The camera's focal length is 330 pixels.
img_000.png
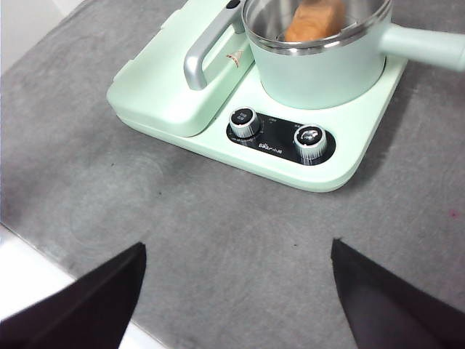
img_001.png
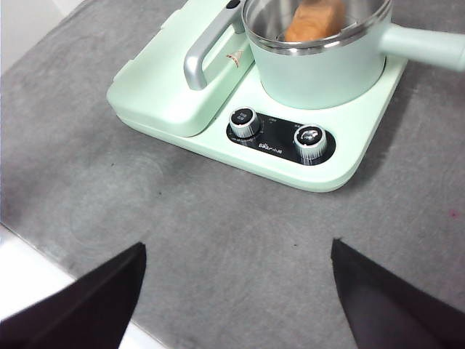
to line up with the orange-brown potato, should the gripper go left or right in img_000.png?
right

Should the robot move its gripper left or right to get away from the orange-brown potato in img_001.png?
left

